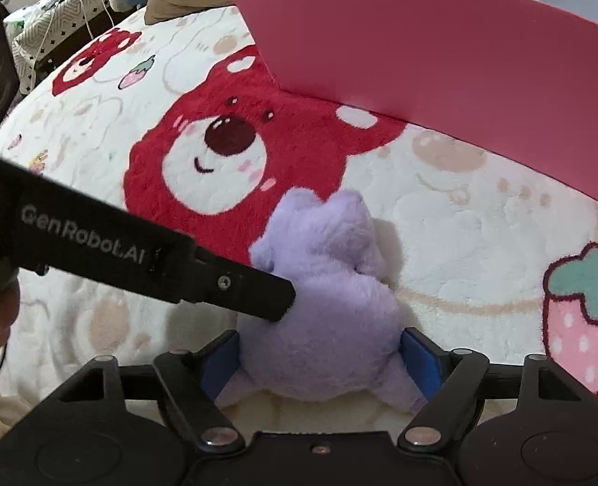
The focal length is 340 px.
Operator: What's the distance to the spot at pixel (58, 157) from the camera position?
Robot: 0.353 m.
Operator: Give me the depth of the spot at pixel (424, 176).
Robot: 0.192 m.
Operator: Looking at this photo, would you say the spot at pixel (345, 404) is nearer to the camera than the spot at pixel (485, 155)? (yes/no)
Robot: Yes.
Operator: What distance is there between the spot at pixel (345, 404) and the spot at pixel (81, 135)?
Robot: 0.431 m.
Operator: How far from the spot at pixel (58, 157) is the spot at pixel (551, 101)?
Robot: 0.489 m.
